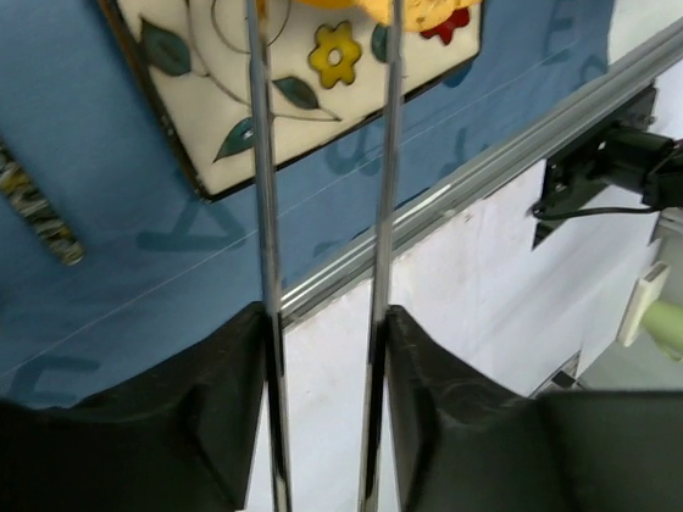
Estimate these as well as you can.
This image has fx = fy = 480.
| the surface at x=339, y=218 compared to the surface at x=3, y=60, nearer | The surface at x=3, y=60. |
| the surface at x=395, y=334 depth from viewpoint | 11.4 centimeters. |
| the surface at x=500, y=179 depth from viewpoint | 43.0 centimeters. |
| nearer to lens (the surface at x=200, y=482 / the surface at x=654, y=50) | The surface at x=200, y=482. |
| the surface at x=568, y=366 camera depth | 86.5 centimeters. |
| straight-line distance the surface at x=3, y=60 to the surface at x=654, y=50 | 58.5 centimeters. |
